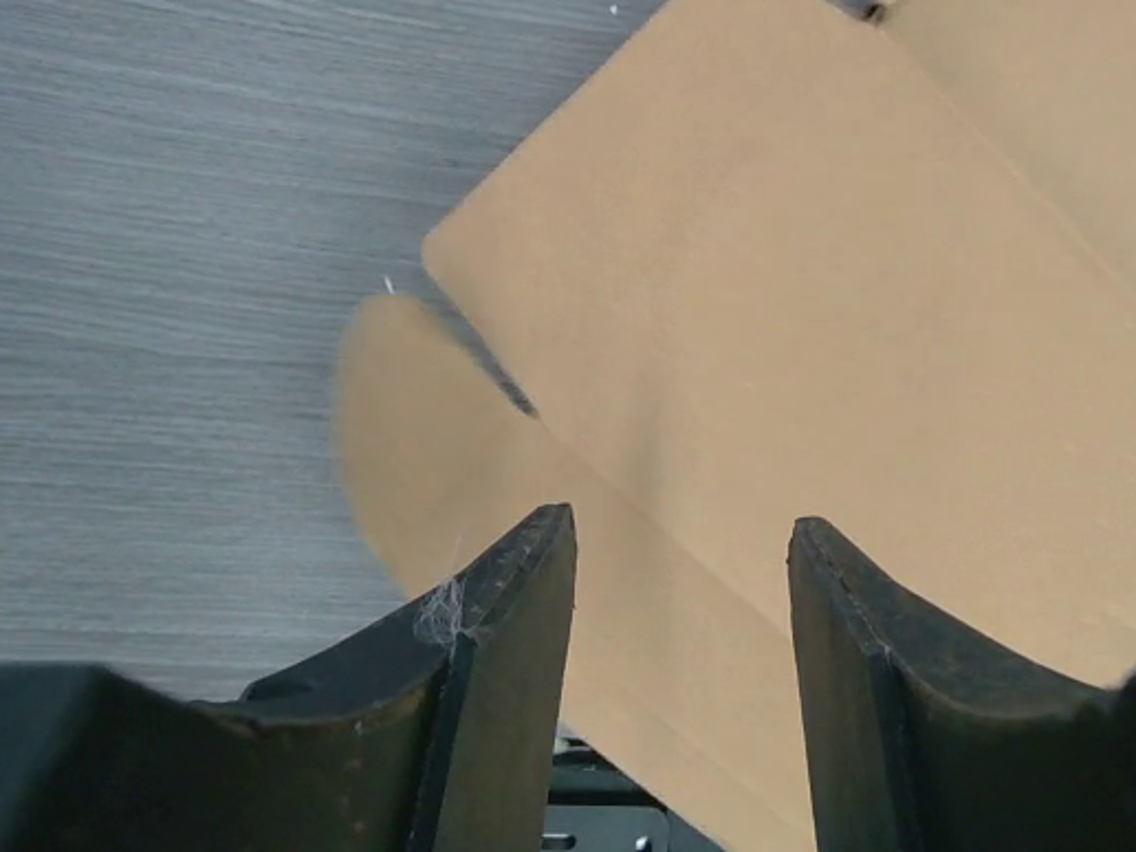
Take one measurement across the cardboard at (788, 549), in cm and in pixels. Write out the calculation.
Actual size ~ 27.1 cm
Edges: (588, 739), (1095, 259)
Size in the image = sqrt((1095 - 588)**2 + (739 - 259)**2) = 698 px
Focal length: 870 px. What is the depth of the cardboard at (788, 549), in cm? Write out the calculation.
Distance from the camera = focal length * actual size / size in the image = 870 * 27.1 / 698 = 33.8 cm
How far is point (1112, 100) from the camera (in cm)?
36.2
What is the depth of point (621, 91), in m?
0.32
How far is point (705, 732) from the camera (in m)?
0.32
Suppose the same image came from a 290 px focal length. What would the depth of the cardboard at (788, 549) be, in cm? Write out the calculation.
Distance from the camera = focal length * actual size / size in the image = 290 * 27.1 / 698 = 11.3 cm
